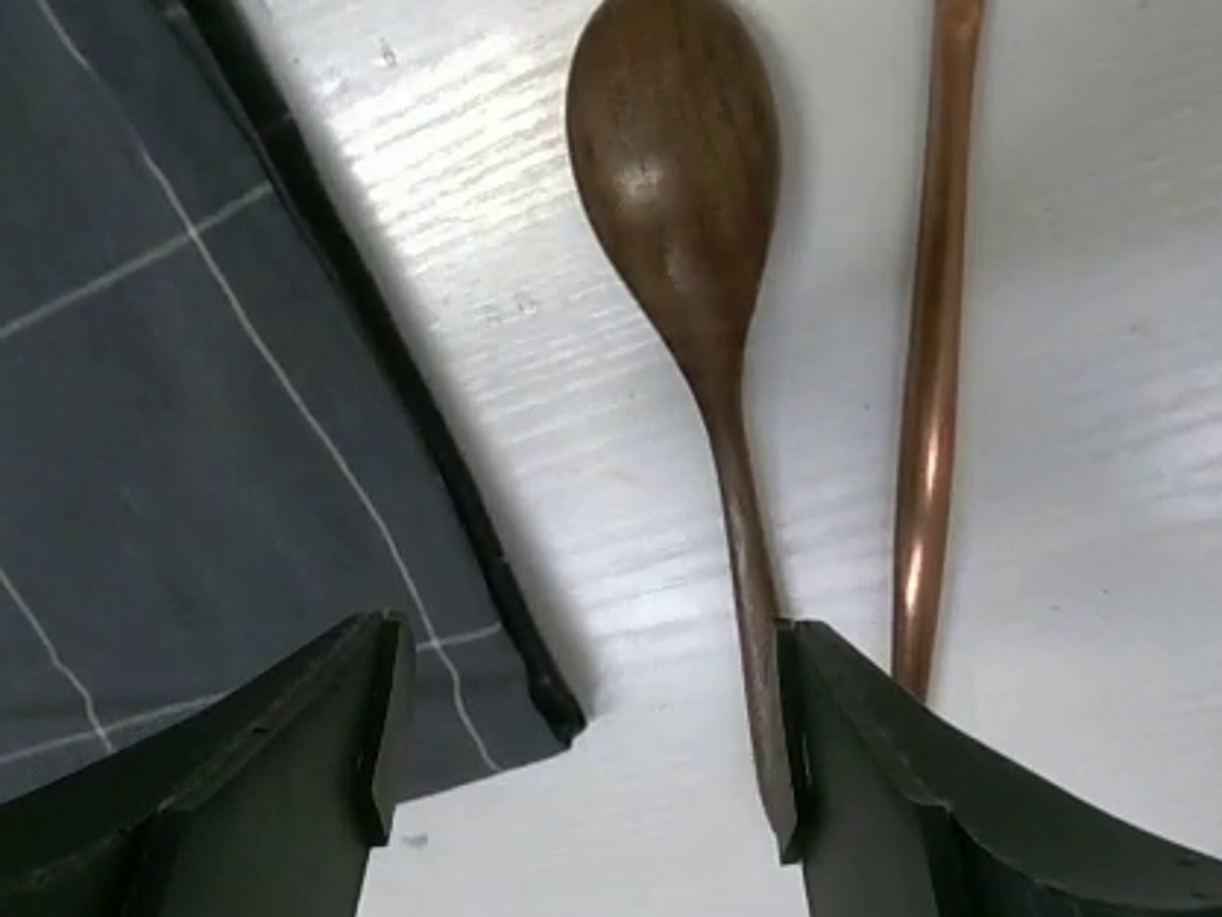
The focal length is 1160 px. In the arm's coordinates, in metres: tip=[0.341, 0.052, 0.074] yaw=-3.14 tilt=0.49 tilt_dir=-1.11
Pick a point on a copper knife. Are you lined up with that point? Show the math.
Copper knife: at (936, 241)
Where the gripper would land: (682, 456)
Offset right in the image ~ 0.039 m
Offset up in the image ~ 0.041 m
Image right, in the arm's axes = (cos(yaw), sin(yaw)) = (cos(-3.14), sin(-3.14)) = (-1.000, -0.002)
Image up, in the arm's axes = (-sin(yaw), cos(yaw)) = (0.002, -1.000)
Move = offset right * image right + offset up * image up = 0.039 * (-1.000, -0.002) + 0.041 * (0.002, -1.000) = (-0.039, -0.041) m
New position = tip + move = (0.341, 0.052) + (-0.039, -0.041) = (0.302, 0.011) m
Length of the move = sqrt((-0.039)**2 + (-0.041)**2) = 0.057 m
Lined up (within 0.02 m)? 0.057 >= 0.02, so no
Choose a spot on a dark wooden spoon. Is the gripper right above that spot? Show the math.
Dark wooden spoon: at (678, 124)
Where the gripper would land: (682, 456)
Offset right in the image ~ 0.000 m
Offset up in the image ~ 0.058 m
Image right, in the arm's axes = (cos(yaw), sin(yaw)) = (cos(-3.14), sin(-3.14)) = (-1.000, -0.002)
Image up, in the arm's axes = (-sin(yaw), cos(yaw)) = (0.002, -1.000)
Move = offset right * image right + offset up * image up = 0.000 * (-1.000, -0.002) + 0.058 * (0.002, -1.000) = (0.000, -0.058) m
New position = tip + move = (0.341, 0.052) + (0.000, -0.058) = (0.341, -0.006) m
Length of the move = sqrt(0.000**2 + (-0.058)**2) = 0.058 m
Lined up (within 0.02 m)? 0.058 >= 0.02, so no
